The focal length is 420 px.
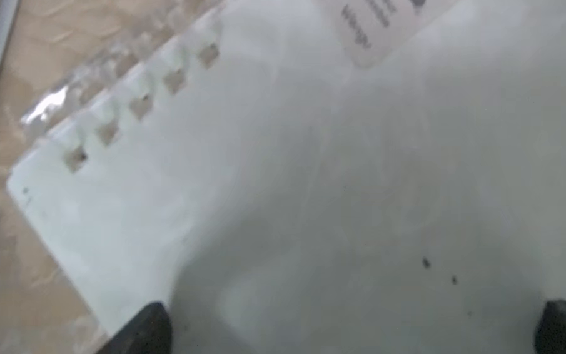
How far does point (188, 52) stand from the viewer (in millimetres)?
99

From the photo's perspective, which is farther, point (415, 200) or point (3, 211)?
point (3, 211)

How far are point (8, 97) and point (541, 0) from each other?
0.13m

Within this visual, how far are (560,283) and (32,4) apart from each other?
0.14 metres

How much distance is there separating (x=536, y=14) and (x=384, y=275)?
2.57 inches

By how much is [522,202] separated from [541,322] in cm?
2.5

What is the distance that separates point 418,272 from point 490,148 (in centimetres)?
3.1

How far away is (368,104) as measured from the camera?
0.09 meters

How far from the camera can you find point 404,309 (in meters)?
0.10

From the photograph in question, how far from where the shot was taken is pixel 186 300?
107 millimetres

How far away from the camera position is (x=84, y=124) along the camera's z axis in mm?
107

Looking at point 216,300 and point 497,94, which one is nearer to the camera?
point 497,94

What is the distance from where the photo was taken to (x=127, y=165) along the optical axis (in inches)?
4.11

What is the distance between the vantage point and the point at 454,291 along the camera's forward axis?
96 millimetres

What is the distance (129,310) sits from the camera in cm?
11.0

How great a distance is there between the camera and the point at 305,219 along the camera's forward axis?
99mm

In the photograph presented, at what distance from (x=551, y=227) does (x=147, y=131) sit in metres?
0.09

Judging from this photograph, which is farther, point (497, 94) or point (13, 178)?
point (13, 178)

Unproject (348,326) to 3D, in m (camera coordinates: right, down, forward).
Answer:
(0.016, 0.031, 0.101)

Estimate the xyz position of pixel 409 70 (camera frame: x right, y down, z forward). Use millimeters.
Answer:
(28, -22, 88)

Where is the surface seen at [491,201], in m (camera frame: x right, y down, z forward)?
(0.047, 0.005, 0.090)
